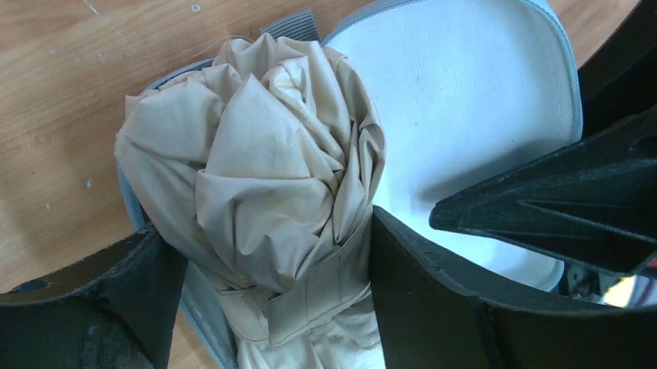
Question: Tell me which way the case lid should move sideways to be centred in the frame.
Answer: left

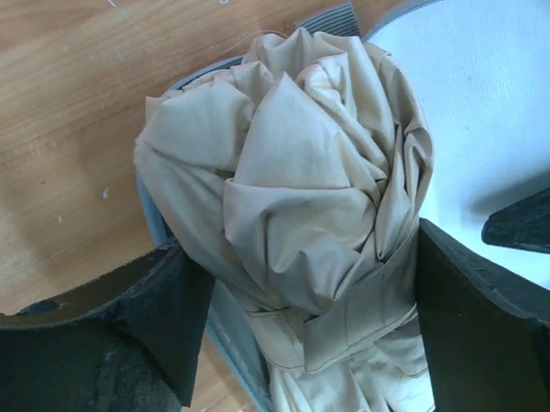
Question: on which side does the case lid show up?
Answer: right

